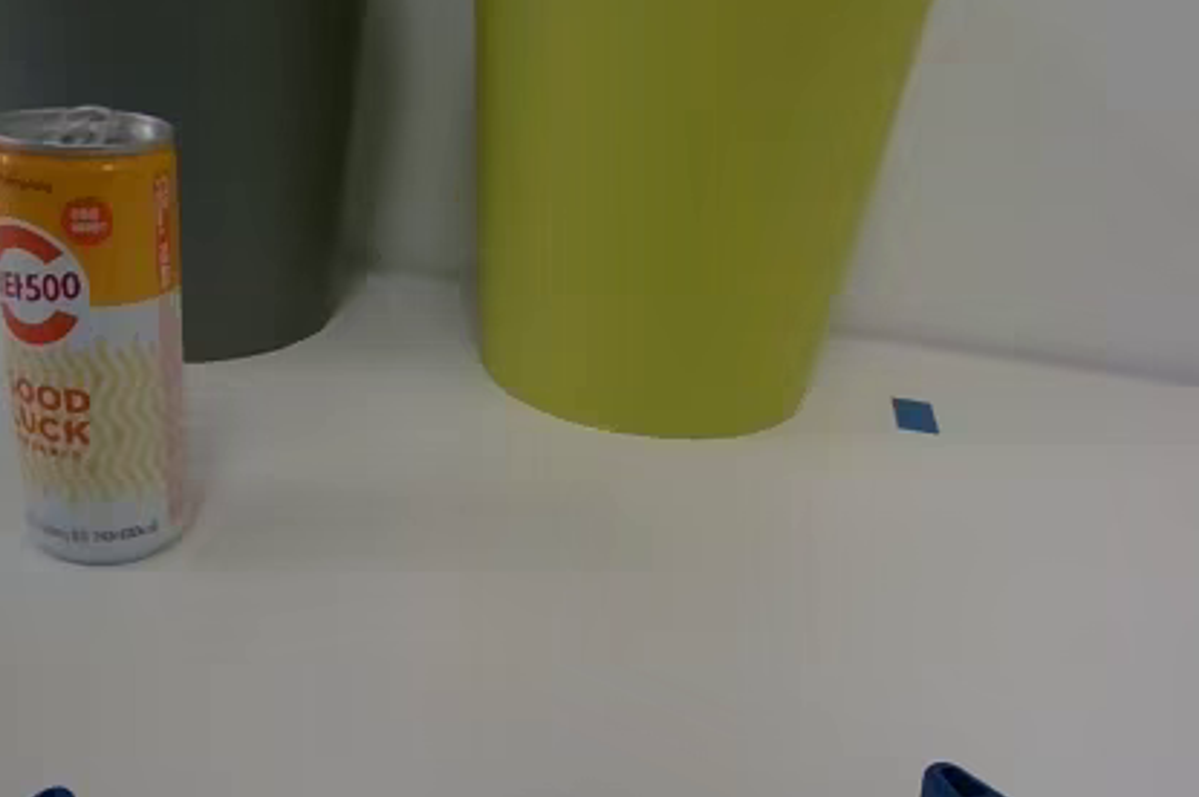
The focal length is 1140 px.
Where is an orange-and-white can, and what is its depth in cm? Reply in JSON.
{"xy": [85, 333], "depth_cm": 32.4}
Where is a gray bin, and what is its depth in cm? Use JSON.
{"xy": [134, 41], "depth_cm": 43.9}
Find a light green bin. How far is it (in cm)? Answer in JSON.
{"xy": [697, 114], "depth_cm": 41.7}
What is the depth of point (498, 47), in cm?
45.0
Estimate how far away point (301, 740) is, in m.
0.30
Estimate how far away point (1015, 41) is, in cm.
54.9
